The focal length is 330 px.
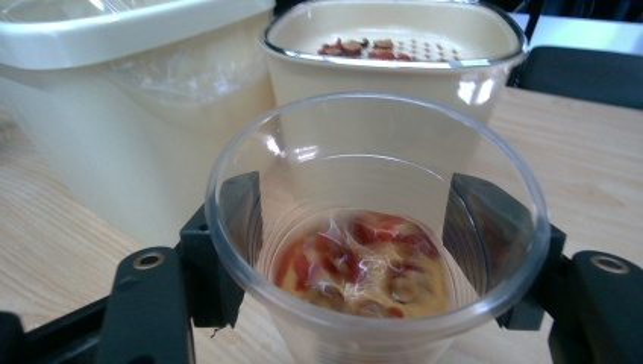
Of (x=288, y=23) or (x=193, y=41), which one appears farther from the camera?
(x=288, y=23)

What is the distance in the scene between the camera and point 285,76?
0.170m

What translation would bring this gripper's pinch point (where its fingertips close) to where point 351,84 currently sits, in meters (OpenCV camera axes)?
(0.006, -0.053, 0.045)

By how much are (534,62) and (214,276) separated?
3.556 feet

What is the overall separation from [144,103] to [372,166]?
120mm

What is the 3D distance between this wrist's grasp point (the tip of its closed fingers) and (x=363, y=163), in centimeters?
3.4

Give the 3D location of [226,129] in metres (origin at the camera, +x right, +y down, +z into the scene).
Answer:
(-0.061, -0.034, 0.215)

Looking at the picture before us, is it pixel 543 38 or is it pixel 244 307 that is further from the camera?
pixel 543 38

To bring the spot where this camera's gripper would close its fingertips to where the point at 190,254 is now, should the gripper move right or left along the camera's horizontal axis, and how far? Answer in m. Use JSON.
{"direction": "left", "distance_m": 0.038}

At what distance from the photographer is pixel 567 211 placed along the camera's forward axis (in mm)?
248

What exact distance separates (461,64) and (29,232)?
31.3 centimetres

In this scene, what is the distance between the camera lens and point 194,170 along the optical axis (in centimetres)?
21.4

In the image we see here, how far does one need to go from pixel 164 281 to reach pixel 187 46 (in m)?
0.150

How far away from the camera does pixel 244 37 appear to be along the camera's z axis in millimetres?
204

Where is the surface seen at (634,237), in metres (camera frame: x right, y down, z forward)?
(0.218, 0.039, 0.228)

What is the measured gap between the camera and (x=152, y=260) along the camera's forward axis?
0.069 metres

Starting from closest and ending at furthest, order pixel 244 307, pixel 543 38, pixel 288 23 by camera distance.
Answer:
pixel 244 307, pixel 288 23, pixel 543 38

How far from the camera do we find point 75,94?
0.155 m

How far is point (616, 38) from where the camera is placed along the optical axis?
1.347 m

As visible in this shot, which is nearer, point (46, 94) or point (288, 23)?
point (46, 94)

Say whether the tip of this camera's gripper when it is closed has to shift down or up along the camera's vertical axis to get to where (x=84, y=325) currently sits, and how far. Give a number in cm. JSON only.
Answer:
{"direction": "down", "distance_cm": 2.1}

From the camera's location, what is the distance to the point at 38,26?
5.28 inches

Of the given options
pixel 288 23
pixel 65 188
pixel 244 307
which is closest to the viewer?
pixel 244 307

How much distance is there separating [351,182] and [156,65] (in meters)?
0.113

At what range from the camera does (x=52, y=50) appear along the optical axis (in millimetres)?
136

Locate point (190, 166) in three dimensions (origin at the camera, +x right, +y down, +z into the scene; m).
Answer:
(-0.083, -0.010, 0.209)

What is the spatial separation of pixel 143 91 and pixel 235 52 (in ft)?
0.202
